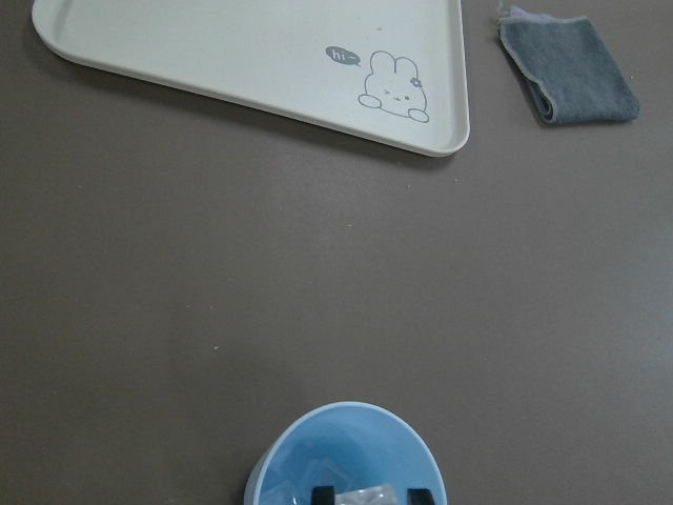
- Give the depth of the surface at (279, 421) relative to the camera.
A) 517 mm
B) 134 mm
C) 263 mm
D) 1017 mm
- C
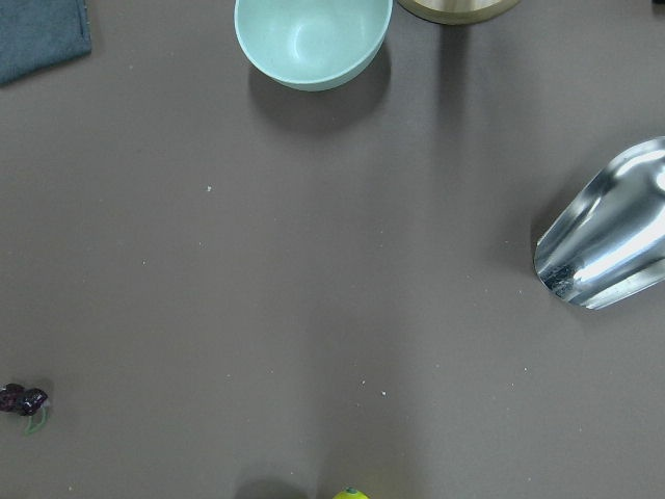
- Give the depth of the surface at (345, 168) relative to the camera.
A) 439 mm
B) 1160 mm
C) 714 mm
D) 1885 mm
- A
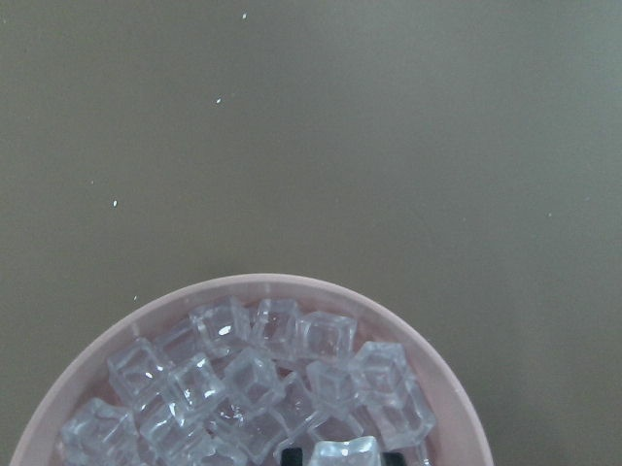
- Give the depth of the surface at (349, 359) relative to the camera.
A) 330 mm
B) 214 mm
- B
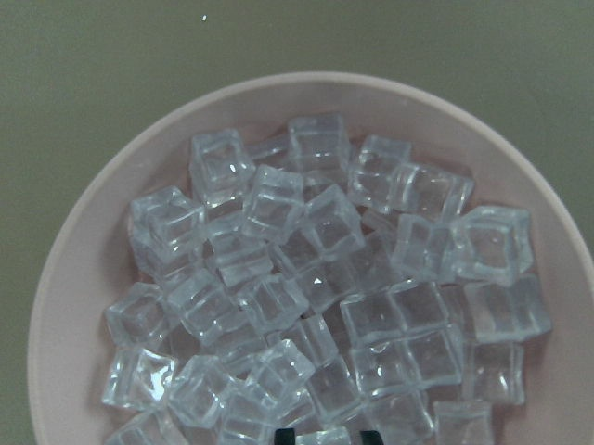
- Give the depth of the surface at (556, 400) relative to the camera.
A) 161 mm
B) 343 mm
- A
